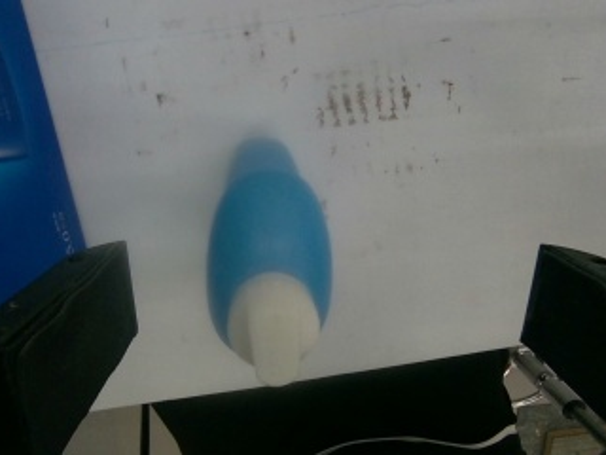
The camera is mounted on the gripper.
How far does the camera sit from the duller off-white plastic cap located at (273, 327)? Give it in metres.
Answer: approximately 0.14 metres
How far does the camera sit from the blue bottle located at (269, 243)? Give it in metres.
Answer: approximately 0.16 metres
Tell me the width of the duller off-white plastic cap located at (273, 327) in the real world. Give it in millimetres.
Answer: approximately 31 millimetres
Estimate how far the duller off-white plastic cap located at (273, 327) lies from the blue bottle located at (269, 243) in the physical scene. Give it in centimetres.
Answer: approximately 3 centimetres
